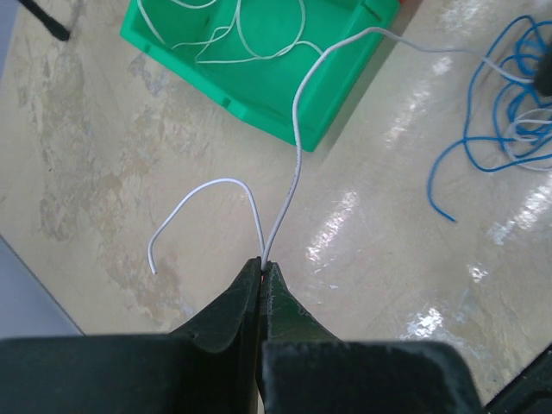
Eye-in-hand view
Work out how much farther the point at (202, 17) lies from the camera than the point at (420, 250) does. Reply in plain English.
It's 4.7 centimeters deeper.
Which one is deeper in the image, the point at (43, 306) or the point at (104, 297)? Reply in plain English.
The point at (43, 306), it's more distant.
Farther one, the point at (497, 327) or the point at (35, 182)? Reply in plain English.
That would be the point at (35, 182).
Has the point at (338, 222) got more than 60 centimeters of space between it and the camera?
no
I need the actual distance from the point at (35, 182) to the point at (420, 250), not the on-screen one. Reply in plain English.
About 51.0 centimeters, straight-line.
